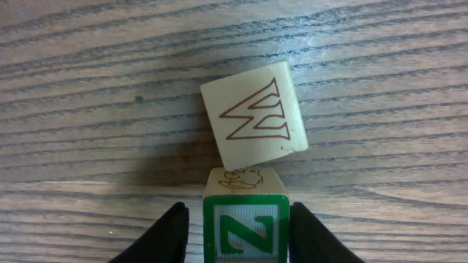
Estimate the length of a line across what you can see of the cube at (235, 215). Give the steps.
Actual span ≈ 2.8 cm
Edges: (203, 215), (288, 215)
Span in pixels = 288 - 203 = 85 px
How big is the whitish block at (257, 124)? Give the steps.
Actual span ≈ 3.0 cm
Edges: (243, 72), (268, 160)
Span in pixels = √((268 - 243)² + (160 - 72)²) = 91 px
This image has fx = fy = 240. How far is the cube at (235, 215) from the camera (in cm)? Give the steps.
Depth = focal length × actual span / span in pixels = 240 × 2.8 / 85 = 7.9 cm
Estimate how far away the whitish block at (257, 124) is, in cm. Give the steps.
Depth = focal length × actual span / span in pixels = 240 × 3.0 / 91 = 7.9 cm
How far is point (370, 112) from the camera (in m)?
0.106
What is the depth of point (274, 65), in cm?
7.5
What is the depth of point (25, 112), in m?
0.107
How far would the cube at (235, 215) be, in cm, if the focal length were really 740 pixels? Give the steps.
Depth = focal length × actual span / span in pixels = 740 × 2.8 / 85 = 24.4 cm
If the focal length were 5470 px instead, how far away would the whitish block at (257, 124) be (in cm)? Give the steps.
Depth = focal length × actual span / span in pixels = 5470 × 3.0 / 91 = 180.3 cm
